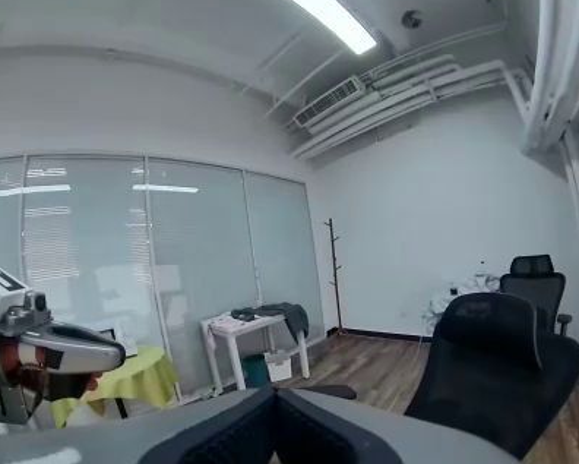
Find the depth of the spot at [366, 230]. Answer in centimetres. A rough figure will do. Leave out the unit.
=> 299
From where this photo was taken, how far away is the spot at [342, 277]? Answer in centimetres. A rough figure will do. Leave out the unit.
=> 320
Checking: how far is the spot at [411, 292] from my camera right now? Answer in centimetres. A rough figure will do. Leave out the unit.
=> 249
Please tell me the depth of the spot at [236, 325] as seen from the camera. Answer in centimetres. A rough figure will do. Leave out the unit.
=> 156
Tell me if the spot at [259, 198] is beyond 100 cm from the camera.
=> yes
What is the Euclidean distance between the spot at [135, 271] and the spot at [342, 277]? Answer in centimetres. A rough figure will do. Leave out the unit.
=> 267
